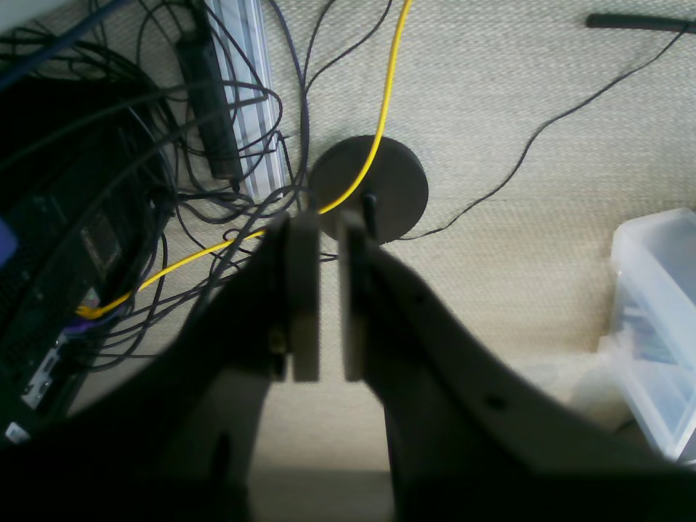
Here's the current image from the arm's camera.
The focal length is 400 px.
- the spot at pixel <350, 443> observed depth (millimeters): 1510
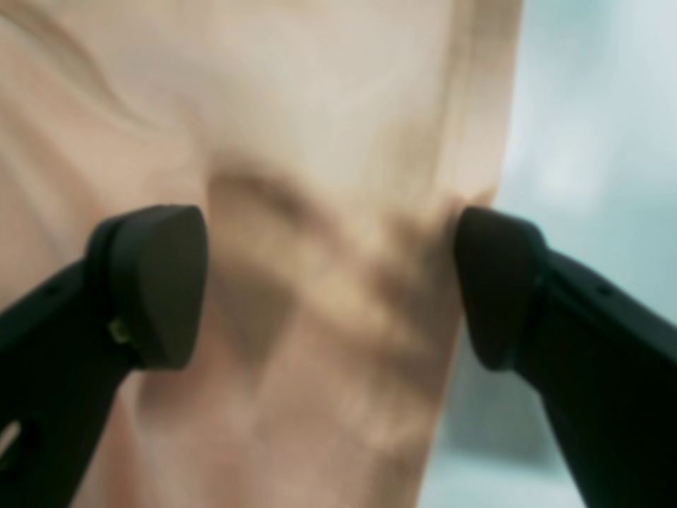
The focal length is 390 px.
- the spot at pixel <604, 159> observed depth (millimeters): 131
